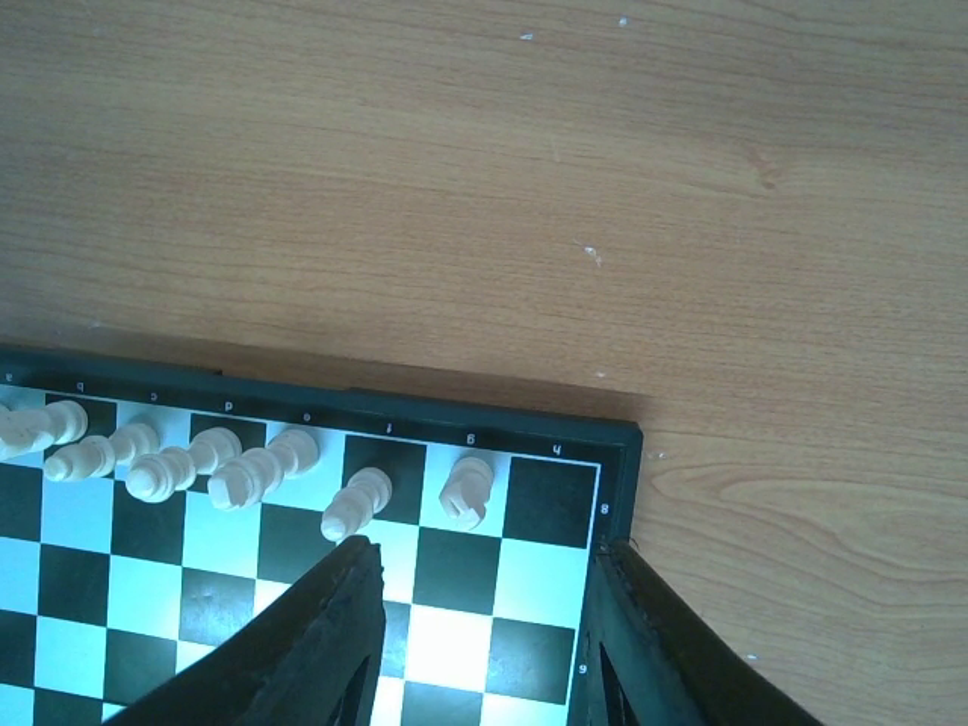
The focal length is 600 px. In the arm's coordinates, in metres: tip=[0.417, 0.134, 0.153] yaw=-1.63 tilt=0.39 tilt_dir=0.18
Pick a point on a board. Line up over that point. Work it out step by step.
Board: pixel (123, 589)
Going straight down, the gripper lands at: (527, 432)
Offset right in the image ≈ -0.164 m
Offset up in the image ≈ -0.069 m
Image right, in the arm's axes = (cos(yaw), sin(yaw)) = (cos(-1.63), sin(-1.63)) = (-0.059, -0.998)
Image up, in the arm's axes = (-sin(yaw), cos(yaw)) = (0.998, -0.059)
Move = offset right × image right + offset up × image up = -0.164 × (-0.059, -0.998) + (-0.069) × (0.998, -0.059) = (-0.059, 0.168) m
Goal = tip + move = (0.417, 0.134) + (-0.059, 0.168) = (0.358, 0.302) m
Length of the move = √((-0.059)² + 0.168²) = 0.178 m
Lined up before the move (within 0.02 m)? 0.178 ≥ 0.02, so no
